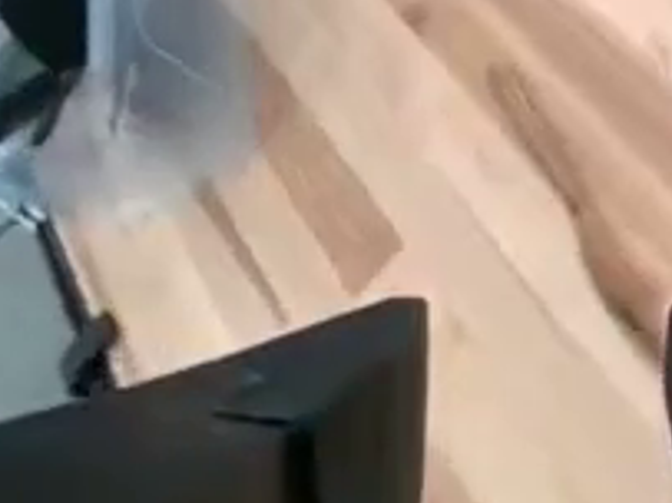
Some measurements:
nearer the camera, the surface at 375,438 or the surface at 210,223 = the surface at 375,438
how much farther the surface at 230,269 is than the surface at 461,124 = 9.8 cm
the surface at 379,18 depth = 69.5 cm
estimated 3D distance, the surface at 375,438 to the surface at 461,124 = 55.1 cm
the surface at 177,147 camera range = 72.7 cm
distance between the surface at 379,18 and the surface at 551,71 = 14.8 cm
